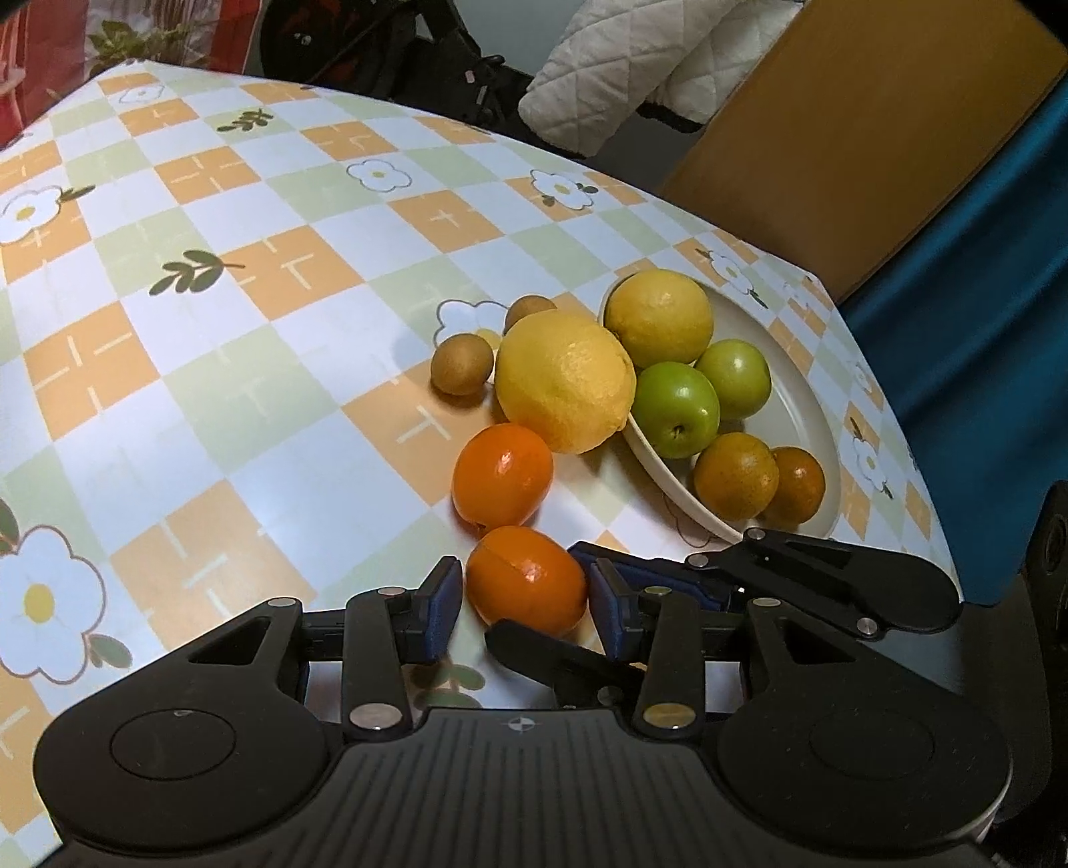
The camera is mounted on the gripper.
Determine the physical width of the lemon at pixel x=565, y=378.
approximately 5.9 centimeters
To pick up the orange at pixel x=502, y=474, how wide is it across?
approximately 3.4 centimeters
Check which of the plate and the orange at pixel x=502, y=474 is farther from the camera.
the plate
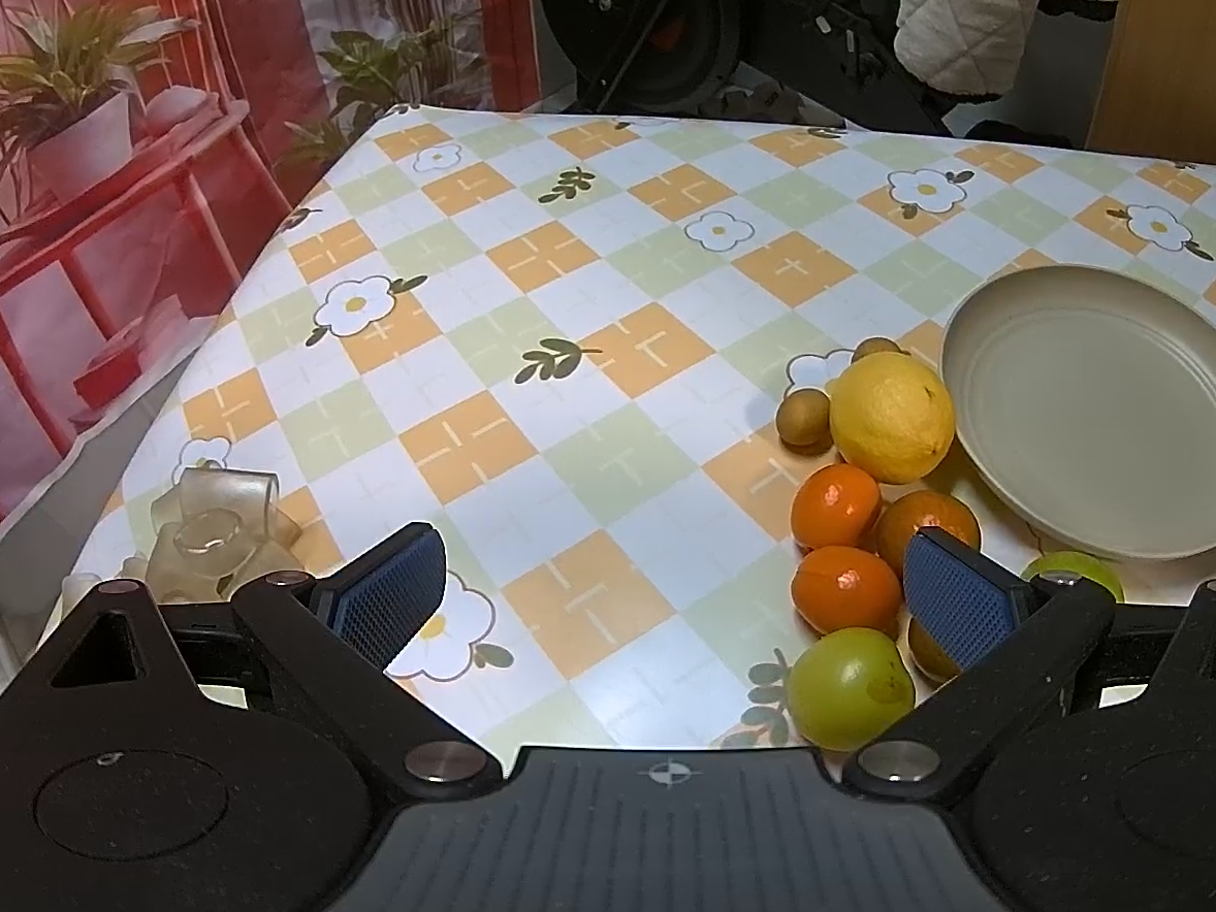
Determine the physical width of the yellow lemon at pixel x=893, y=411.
approximately 5.4 centimeters
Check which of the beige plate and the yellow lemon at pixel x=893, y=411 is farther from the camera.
the beige plate
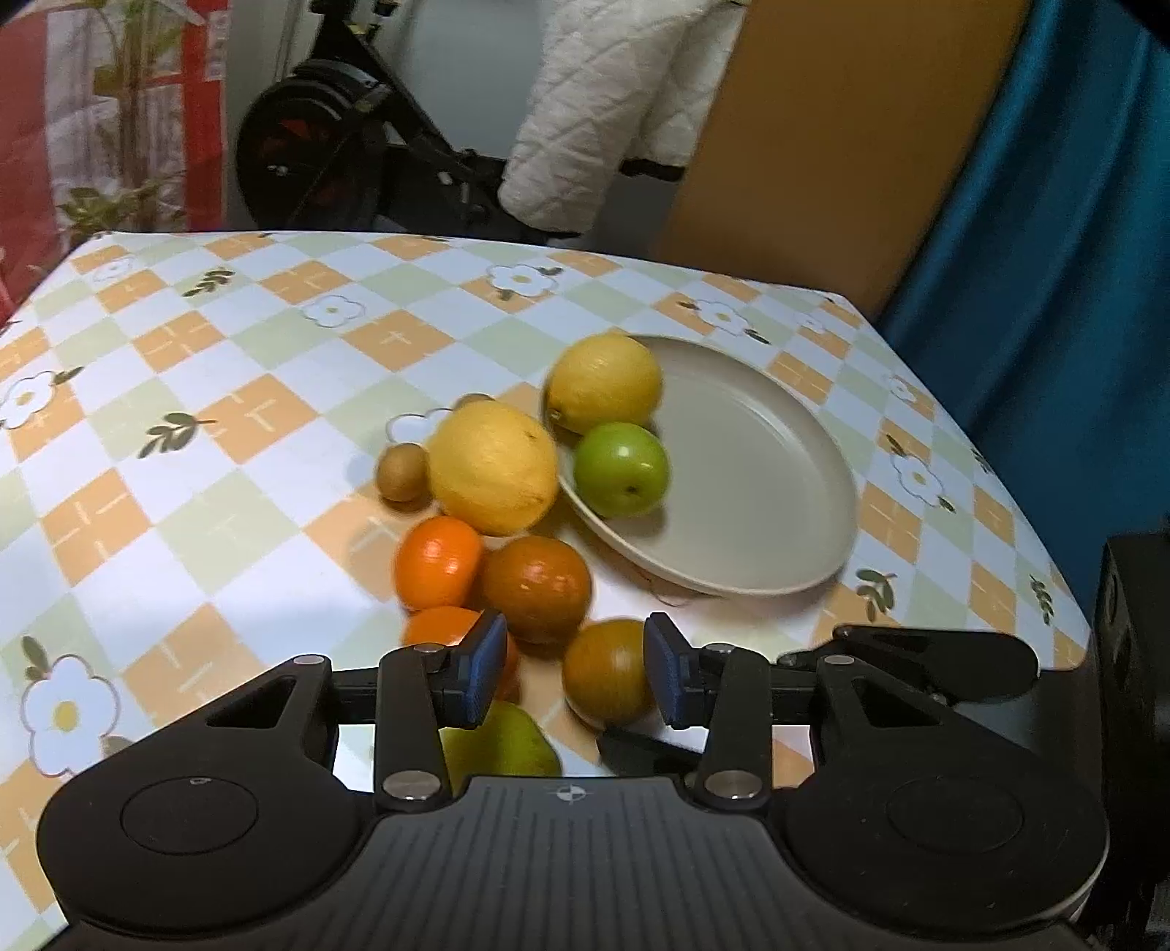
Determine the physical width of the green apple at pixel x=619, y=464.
approximately 4.4 centimeters
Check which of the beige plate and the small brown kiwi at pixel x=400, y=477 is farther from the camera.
the beige plate
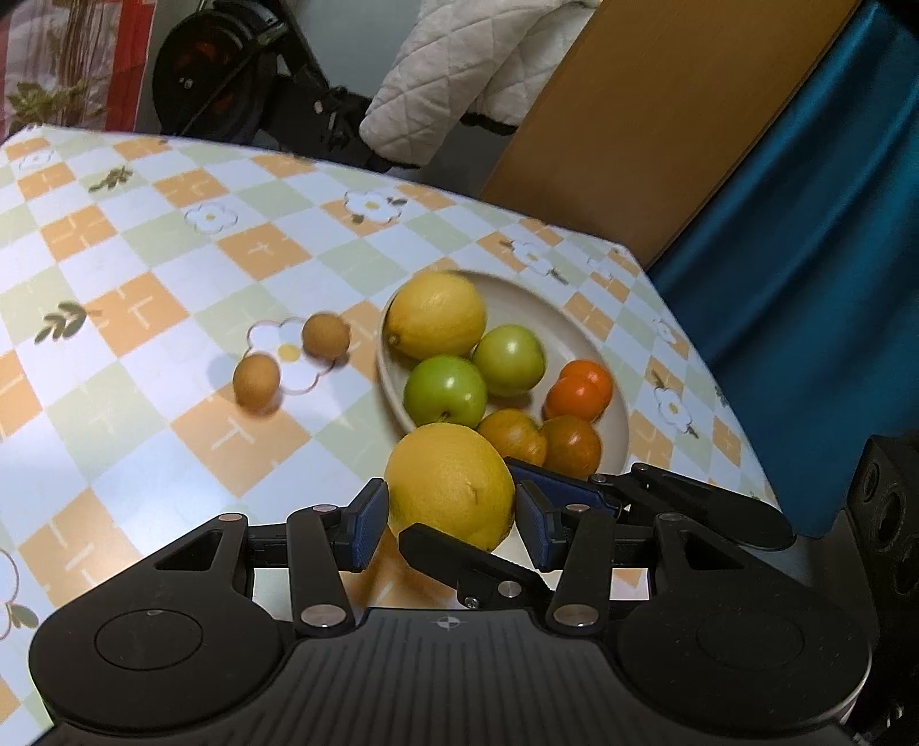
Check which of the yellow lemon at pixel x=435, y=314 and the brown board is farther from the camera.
the brown board
